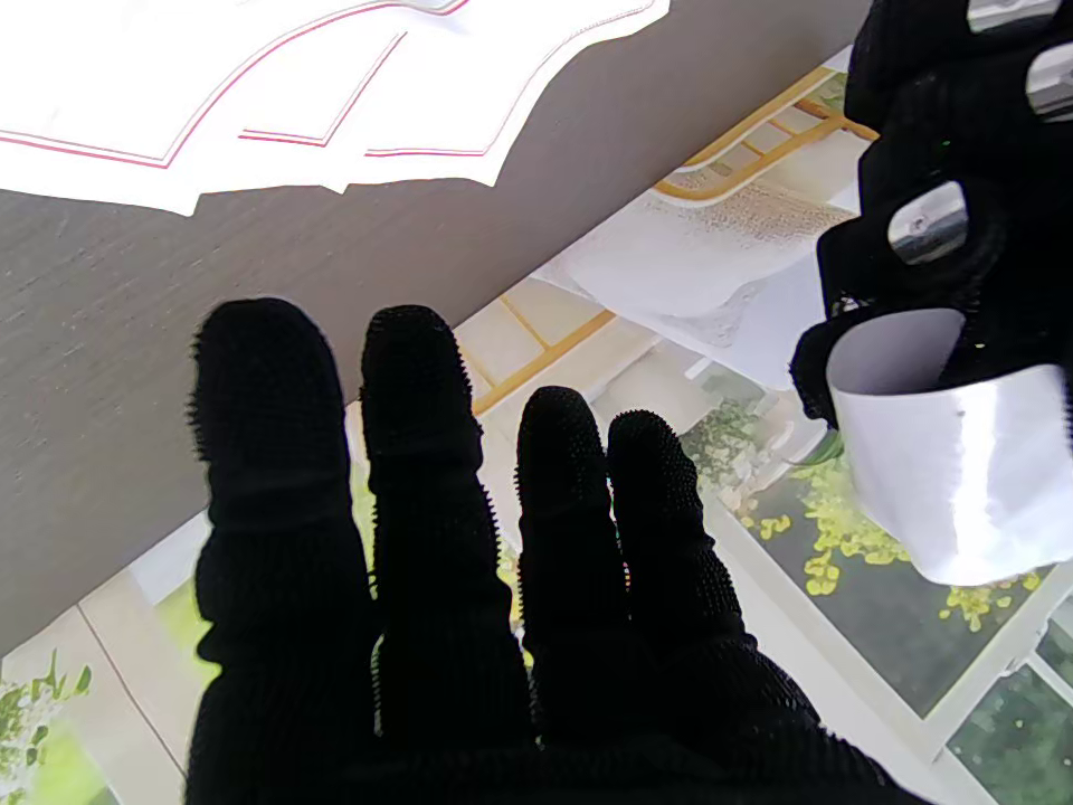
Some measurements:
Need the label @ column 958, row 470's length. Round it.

around 0.04 m

